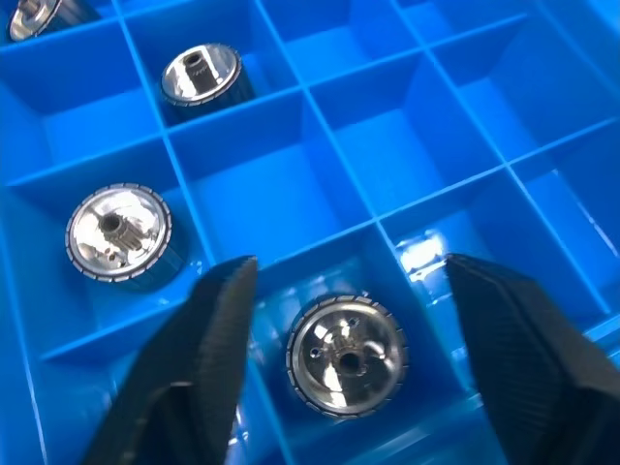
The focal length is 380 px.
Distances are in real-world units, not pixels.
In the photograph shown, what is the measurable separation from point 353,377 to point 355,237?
4.4 cm

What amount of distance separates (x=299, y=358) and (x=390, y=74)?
111 mm

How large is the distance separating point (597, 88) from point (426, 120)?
6.0cm

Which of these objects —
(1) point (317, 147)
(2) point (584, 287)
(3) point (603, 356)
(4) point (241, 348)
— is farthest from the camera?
(1) point (317, 147)

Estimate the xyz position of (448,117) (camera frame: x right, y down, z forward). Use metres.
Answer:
(0.052, -0.045, 0.142)

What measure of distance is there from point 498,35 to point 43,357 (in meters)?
0.20

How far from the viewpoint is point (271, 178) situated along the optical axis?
0.15 metres

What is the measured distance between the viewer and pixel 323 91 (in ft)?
0.46

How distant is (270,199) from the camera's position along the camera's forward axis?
14.9 cm

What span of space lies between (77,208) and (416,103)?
0.13 m

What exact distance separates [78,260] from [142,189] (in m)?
0.03

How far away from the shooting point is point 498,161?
12.8 centimetres

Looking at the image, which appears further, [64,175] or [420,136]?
[420,136]

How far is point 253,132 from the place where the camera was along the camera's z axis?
0.469 feet

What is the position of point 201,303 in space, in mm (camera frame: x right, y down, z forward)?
(-22, 13, 75)

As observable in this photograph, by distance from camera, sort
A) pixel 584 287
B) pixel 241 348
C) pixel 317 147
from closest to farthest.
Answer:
1. pixel 241 348
2. pixel 584 287
3. pixel 317 147

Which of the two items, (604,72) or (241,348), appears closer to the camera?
(241,348)

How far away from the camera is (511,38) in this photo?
15.5 cm

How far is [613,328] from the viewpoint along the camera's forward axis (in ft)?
0.36

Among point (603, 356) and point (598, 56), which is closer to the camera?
point (603, 356)

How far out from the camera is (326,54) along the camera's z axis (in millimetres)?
176

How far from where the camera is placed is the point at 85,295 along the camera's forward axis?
133mm

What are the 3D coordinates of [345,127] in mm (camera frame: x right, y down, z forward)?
(15, -47, 162)
